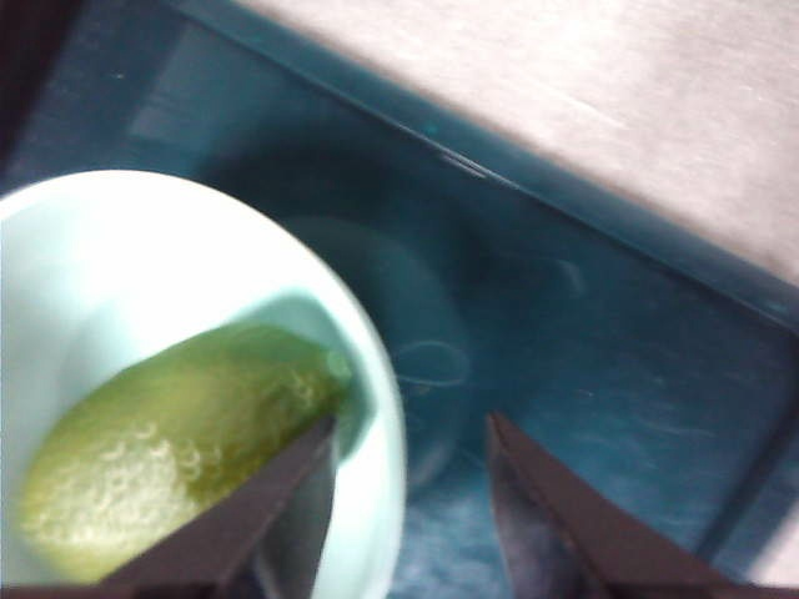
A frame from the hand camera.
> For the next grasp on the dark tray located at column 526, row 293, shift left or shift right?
Right
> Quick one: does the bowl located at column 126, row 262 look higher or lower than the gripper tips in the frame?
Higher
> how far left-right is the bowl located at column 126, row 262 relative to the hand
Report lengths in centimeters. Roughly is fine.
7 cm to the left
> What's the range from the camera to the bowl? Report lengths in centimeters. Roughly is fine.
14 cm
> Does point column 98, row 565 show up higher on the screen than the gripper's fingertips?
No
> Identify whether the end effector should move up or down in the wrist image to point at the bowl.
Up
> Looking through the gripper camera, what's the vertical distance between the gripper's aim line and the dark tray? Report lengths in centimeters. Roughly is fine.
2 cm up
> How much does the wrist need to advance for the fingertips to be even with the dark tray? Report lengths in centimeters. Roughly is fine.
4 cm
